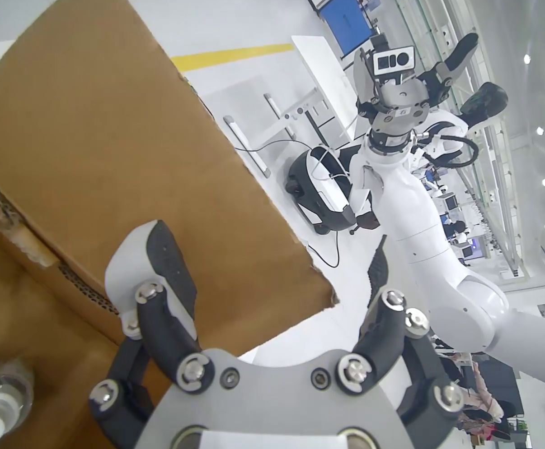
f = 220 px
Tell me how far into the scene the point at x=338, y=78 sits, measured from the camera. Looking through the camera, the point at x=338, y=78 is about 1.50 m away.
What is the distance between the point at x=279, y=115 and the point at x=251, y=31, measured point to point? Between the point at x=279, y=115 and the point at x=251, y=31, the distance is 1.00 m.
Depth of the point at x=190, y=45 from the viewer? Along the camera's viewing axis, the point at x=190, y=45 is 1.44 m out.
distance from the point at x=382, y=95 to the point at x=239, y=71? In the real scene, the point at x=382, y=95 and the point at x=239, y=71 are separated by 1.90 m, point to point.
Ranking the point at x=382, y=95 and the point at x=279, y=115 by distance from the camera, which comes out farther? Depth comparison of the point at x=382, y=95 and the point at x=279, y=115: the farther is the point at x=279, y=115.
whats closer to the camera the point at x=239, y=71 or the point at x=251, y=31 In the depth comparison of the point at x=239, y=71 and the point at x=251, y=31, the closer one is the point at x=239, y=71.
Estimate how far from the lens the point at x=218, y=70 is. In this image, the depth of the point at x=218, y=70 is roughly 1.57 m.
